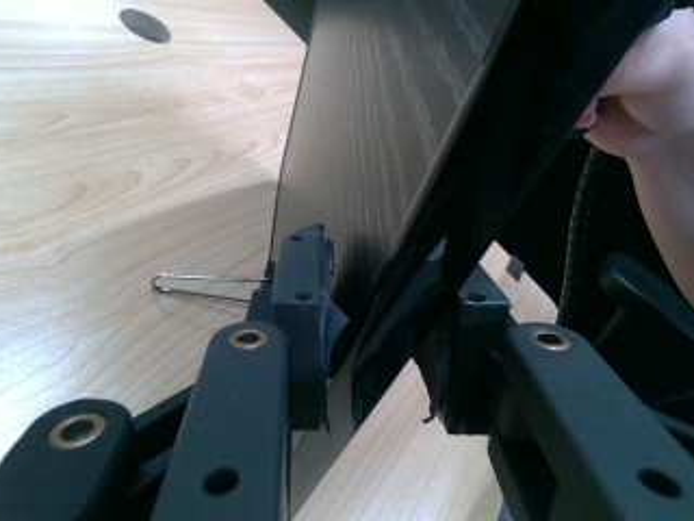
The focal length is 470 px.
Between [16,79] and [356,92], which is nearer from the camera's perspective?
[356,92]

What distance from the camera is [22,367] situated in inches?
8.33

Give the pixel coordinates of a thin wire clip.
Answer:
(209, 285)

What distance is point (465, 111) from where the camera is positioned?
0.062 meters

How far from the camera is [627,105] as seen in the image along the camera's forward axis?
0.236 metres

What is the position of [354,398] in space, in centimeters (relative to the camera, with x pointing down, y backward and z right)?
(2.8, -9.6, 0.1)

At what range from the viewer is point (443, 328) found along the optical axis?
3.39 inches

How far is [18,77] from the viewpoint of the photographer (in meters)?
0.312

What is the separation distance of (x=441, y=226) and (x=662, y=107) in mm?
216

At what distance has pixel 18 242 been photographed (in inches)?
9.65

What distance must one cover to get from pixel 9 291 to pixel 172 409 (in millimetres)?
214

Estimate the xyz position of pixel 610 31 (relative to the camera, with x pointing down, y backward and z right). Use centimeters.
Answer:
(-2.5, -5.2, 2.8)

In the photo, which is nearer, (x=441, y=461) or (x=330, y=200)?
(x=330, y=200)

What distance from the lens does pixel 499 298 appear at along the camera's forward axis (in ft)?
0.268

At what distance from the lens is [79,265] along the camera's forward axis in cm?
25.8

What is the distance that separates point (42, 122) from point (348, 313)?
30.6cm

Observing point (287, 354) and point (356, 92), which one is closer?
point (287, 354)

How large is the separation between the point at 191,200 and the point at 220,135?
93mm
